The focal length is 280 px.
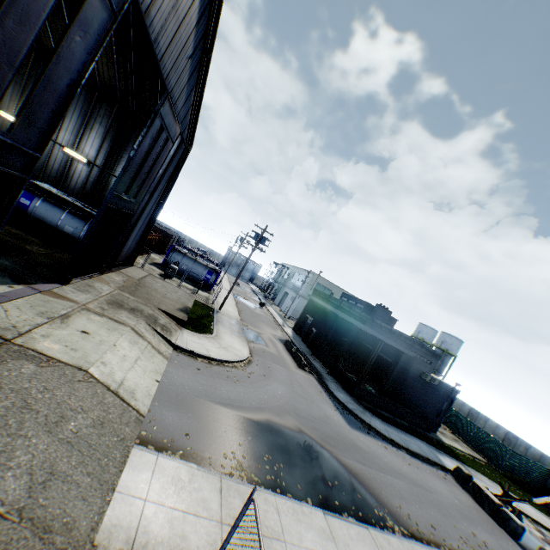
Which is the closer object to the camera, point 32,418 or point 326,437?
point 32,418

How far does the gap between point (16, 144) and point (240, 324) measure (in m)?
22.0

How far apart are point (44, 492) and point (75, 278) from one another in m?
11.9

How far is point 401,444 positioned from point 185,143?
1039 inches

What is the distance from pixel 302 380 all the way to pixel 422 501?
9.94m

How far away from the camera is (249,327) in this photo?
1132 inches

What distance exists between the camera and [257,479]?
8984mm

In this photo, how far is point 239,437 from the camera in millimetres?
10531

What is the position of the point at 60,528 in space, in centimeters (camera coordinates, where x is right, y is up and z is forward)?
(-378, -446, 485)

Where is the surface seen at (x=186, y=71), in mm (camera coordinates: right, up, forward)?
(-4586, 10480, 14180)

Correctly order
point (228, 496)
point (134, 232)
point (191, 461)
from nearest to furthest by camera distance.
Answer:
point (228, 496)
point (191, 461)
point (134, 232)

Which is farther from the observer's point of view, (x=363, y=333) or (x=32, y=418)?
(x=363, y=333)

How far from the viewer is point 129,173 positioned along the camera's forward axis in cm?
1378

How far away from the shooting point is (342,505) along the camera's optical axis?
9992 millimetres

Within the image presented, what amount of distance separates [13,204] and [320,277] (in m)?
47.2

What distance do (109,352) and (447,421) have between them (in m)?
38.9

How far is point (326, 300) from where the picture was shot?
120 ft

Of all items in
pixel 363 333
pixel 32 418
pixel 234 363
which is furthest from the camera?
pixel 363 333

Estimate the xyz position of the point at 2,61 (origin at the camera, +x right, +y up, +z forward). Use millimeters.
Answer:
(-5484, 4292, 5527)

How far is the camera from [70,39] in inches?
264

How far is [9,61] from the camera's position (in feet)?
18.6

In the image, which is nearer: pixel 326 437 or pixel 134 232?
pixel 326 437

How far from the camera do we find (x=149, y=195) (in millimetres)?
19031
